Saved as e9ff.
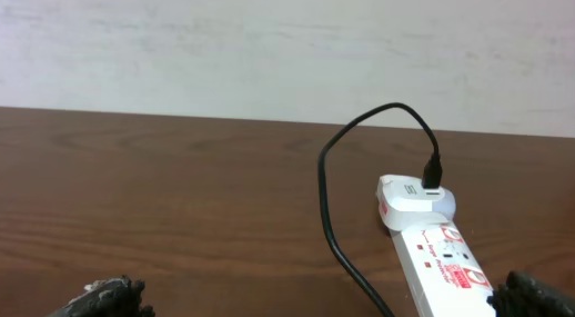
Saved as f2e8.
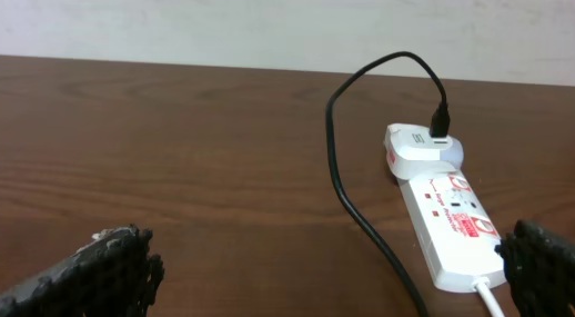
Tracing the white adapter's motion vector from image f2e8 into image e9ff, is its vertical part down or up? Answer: Down
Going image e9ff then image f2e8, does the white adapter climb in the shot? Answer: Yes
